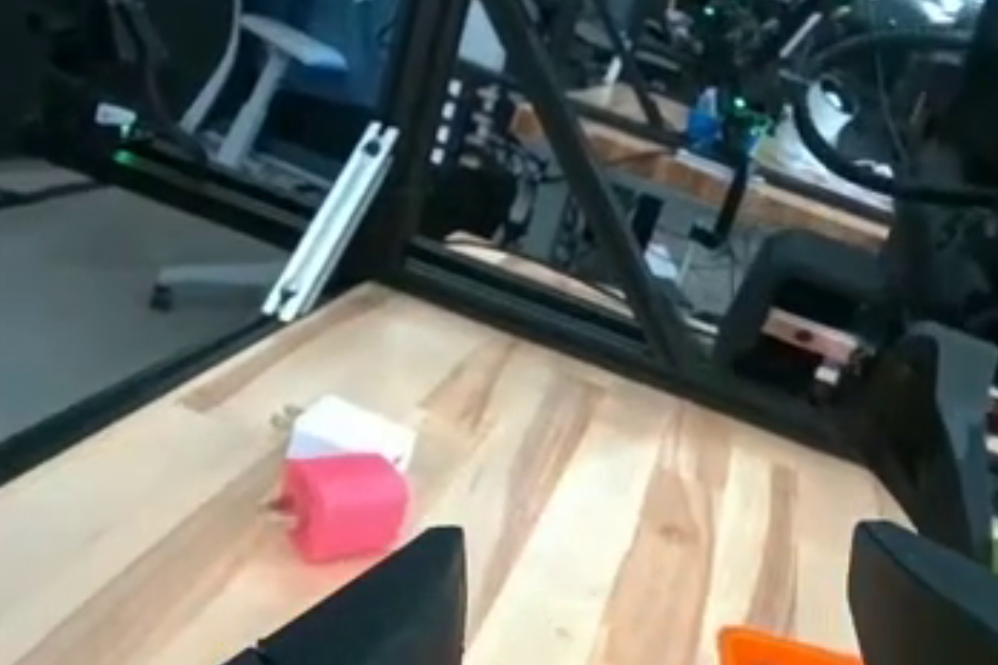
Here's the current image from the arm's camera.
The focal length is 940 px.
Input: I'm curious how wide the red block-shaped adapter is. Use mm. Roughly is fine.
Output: The width across the red block-shaped adapter works out to 46 mm.
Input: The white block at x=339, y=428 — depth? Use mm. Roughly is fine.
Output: The camera depth at the white block at x=339, y=428 is 423 mm.
